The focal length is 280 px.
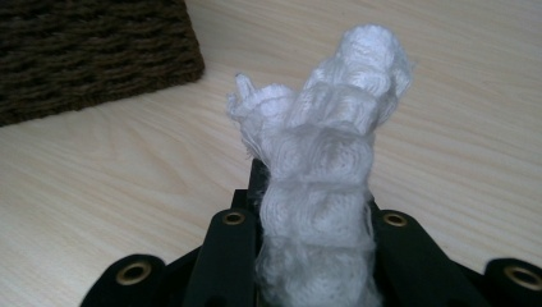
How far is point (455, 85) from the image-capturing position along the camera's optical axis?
0.738ft

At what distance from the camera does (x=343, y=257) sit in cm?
6.2

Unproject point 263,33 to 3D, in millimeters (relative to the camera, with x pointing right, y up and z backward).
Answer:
(-6, 109, -253)

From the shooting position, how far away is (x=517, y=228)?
0.166 meters

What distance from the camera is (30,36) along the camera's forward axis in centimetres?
15.5

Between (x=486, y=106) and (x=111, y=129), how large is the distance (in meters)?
0.282

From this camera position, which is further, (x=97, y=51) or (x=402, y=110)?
(x=402, y=110)

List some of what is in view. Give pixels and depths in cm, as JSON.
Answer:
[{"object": "bunched cloth", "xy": [326, 159], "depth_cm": 6.9}, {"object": "basket", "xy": [90, 53], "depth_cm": 17.3}]

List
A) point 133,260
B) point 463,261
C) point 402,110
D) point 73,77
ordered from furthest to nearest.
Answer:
point 402,110 > point 73,77 > point 463,261 > point 133,260

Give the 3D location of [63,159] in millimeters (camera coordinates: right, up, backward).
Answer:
(-138, -4, -184)

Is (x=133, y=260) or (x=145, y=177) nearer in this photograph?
(x=133, y=260)

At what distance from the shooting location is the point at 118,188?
0.572 ft

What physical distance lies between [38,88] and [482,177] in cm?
29.8

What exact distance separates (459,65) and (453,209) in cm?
13.7

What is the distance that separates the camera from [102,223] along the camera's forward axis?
0.163 metres

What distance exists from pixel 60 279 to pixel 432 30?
0.343 metres

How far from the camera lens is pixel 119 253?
155 millimetres

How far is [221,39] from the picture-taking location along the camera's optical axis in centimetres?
24.8
